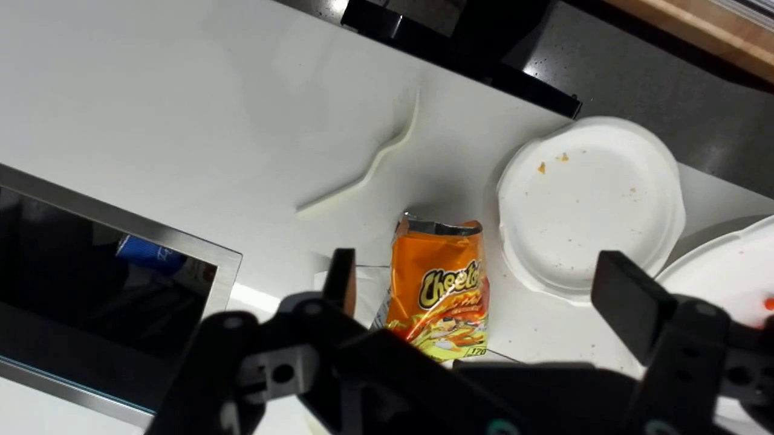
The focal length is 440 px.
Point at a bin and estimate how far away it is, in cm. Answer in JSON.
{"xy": [227, 272], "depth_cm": 37.9}
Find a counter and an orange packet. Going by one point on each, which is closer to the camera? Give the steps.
Counter: at (150, 109), depth ≈ 36.0 cm
Orange packet: at (441, 284), depth ≈ 29.5 cm
Comparison: 29.5 < 36.0
Closer to the camera: orange packet
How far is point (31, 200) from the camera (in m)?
0.375
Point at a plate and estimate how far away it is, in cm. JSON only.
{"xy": [719, 266], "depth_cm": 36.0}
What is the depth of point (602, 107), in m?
1.039
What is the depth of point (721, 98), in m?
1.023
